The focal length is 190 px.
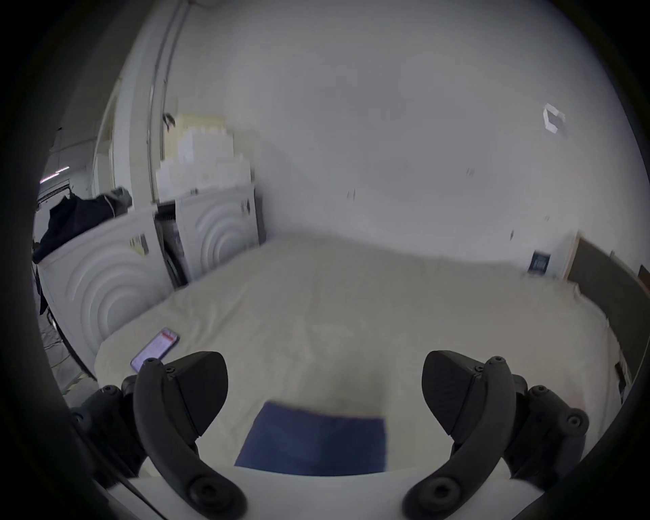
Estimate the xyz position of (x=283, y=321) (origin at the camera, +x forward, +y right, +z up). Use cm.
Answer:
(58.0, -13.2, -19.2)

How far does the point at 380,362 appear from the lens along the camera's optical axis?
1.426ft

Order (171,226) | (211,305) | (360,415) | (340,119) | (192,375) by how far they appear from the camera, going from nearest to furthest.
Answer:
1. (192,375)
2. (360,415)
3. (211,305)
4. (171,226)
5. (340,119)

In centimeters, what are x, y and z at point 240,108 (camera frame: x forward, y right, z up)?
(108.9, -66.2, 119.1)

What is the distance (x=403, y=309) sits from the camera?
0.652 meters

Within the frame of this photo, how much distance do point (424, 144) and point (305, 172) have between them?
714 millimetres

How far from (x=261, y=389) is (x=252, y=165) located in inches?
53.92

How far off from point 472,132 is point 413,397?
1187 millimetres

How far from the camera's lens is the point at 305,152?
1058mm

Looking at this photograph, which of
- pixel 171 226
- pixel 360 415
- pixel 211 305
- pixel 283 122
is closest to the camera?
pixel 360 415

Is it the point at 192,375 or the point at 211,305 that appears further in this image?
the point at 211,305

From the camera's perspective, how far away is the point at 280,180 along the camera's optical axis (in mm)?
1185

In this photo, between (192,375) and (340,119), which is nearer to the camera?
(192,375)

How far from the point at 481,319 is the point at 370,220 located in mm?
756

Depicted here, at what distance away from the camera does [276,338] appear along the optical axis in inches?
19.97

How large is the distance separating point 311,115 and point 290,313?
1113 mm

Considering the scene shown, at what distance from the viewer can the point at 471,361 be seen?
0.203 feet

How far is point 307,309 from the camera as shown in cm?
64.4

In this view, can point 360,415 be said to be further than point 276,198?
No

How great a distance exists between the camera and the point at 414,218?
95.4 cm

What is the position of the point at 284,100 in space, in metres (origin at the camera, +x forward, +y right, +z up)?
(0.967, -0.274, 1.064)

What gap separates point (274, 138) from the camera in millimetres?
1093

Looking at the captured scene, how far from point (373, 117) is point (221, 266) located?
117.3 centimetres
